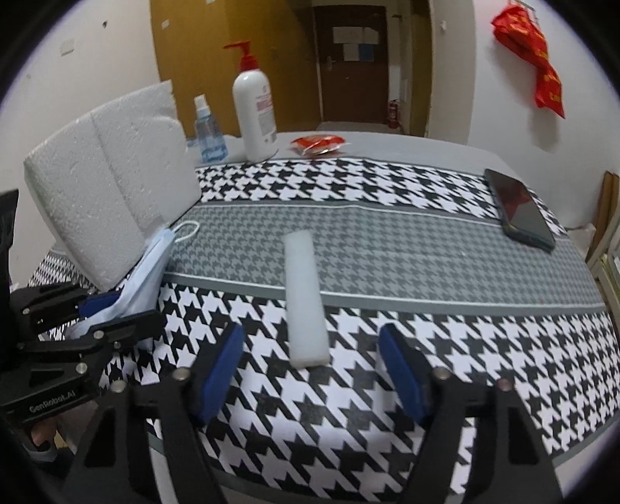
What distance separates the spot at <320, 409> from the camera? Give it in centimeters. Roughly is fine. Tell me briefly. Answer: I'd say 11 cm.
With the spot at <229, 432> as zero, what's the depth of the spot at <252, 111>? Give it in centimeters. Roughly is fine. Tell me briefly. Answer: Around 18 cm deeper.
What's the camera depth reading for the spot at <262, 323>? Give it in centimeters. Roughly is fine. Tell me briefly. Answer: That's 15 cm.
Which would the camera see as farther away: the spot at <342, 356> or the spot at <379, 125>? Tell me briefly. Answer: the spot at <379, 125>
Please determine how far apart the spot at <342, 356> and the spot at <286, 362> are. Give it in centimeters. Roughly is fine. Tell me briefly. Answer: I get 3 cm.
